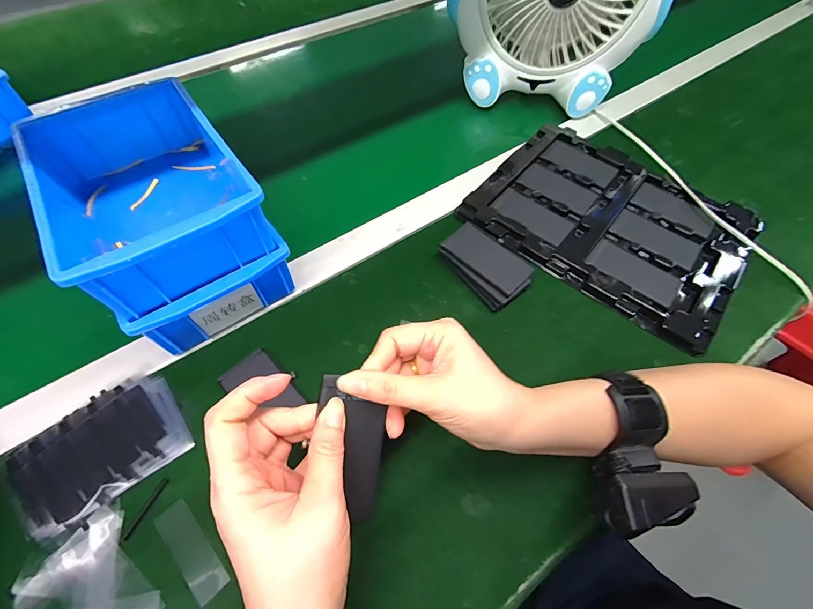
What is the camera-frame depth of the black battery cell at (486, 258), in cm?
37.2
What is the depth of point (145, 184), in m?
0.273
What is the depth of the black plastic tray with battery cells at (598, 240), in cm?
42.0
